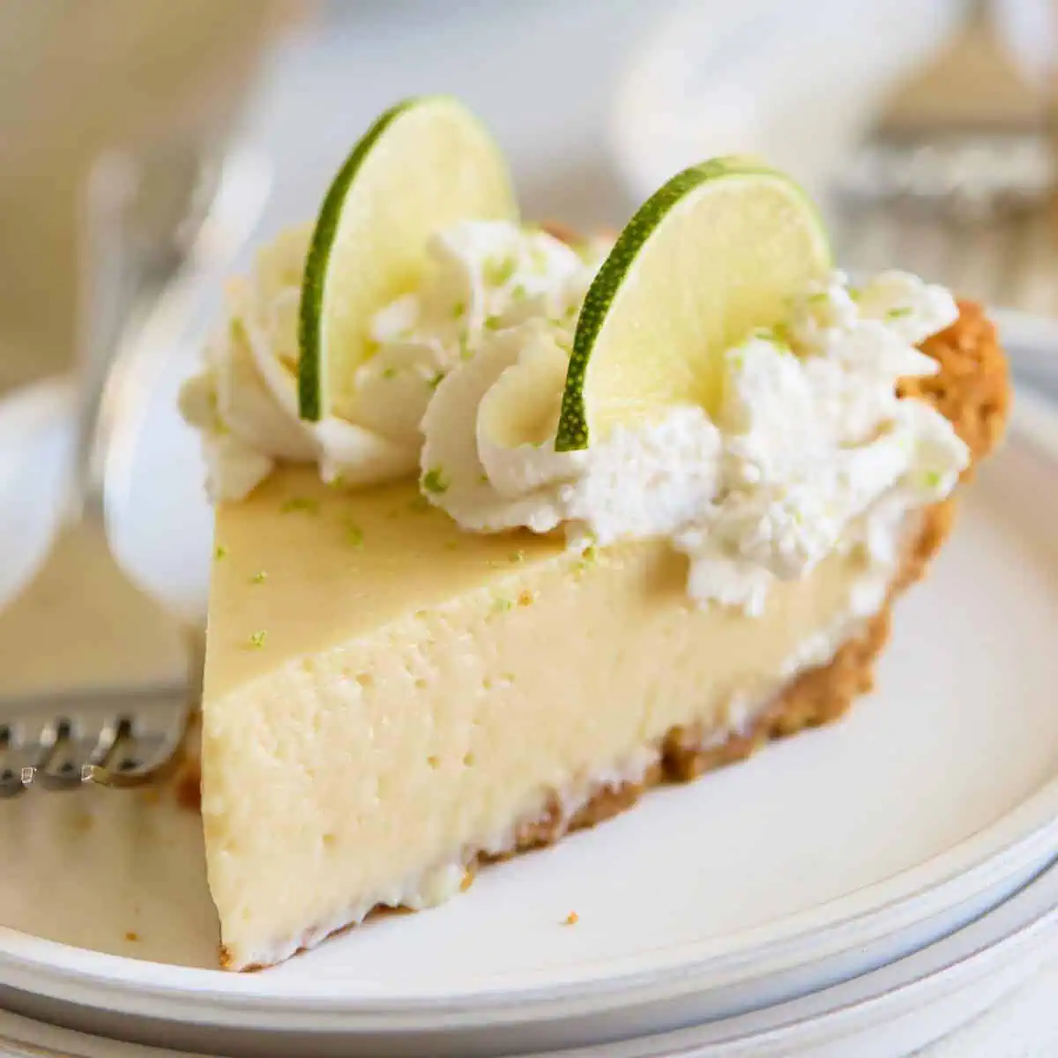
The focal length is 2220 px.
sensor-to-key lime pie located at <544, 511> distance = 0.262 m
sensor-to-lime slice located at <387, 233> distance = 0.290 m
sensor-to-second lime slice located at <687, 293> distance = 0.270 m
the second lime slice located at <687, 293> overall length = 0.043 m
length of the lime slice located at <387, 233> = 0.046 m
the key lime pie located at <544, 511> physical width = 0.083 m
